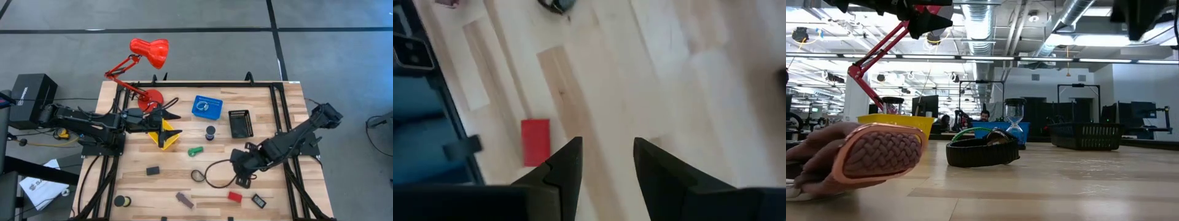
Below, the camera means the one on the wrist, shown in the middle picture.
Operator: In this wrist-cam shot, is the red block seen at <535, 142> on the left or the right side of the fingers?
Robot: left
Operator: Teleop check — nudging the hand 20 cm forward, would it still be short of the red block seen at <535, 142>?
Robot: no
